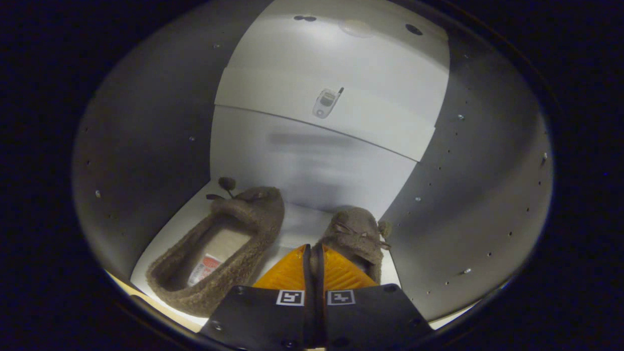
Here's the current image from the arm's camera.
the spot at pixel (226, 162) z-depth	10in
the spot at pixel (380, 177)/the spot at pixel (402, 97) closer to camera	the spot at pixel (402, 97)
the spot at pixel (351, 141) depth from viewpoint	9in
